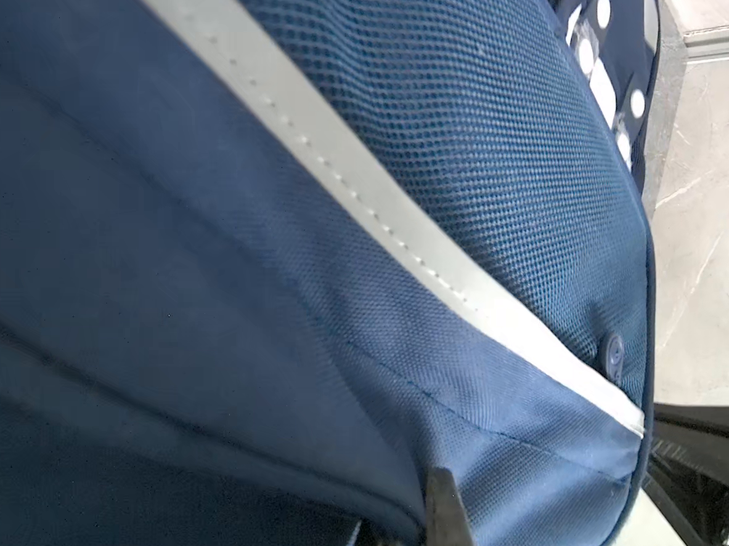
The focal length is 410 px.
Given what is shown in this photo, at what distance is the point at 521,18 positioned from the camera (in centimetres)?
9.1

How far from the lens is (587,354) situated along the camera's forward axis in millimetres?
131

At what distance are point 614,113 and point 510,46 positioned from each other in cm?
15.3

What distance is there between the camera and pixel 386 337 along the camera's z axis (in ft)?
0.311

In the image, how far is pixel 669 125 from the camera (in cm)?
59.7

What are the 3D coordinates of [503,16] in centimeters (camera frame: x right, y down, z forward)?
(3.1, -5.2, 8.7)

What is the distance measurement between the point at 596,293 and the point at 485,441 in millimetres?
62

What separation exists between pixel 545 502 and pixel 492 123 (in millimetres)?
111

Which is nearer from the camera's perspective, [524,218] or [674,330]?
[524,218]

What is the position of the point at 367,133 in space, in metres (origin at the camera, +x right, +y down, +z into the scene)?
(0.001, -0.024, 0.075)

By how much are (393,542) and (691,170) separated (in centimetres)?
82.7

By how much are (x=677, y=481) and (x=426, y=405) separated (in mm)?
150

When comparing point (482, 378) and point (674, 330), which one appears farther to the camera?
point (674, 330)

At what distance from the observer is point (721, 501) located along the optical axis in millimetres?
159

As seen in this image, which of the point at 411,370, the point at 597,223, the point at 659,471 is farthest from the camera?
the point at 659,471

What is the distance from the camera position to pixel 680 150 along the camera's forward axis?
66.3cm

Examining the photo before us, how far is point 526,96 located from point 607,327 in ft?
0.277

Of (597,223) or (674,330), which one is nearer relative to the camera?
(597,223)

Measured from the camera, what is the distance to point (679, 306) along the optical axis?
25.37 inches

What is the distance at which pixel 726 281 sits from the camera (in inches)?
23.57

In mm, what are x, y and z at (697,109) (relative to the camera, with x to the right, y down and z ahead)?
(578, -265, 649)

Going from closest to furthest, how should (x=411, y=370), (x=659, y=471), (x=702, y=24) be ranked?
(x=411, y=370)
(x=659, y=471)
(x=702, y=24)

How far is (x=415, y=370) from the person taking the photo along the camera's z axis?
0.326 ft
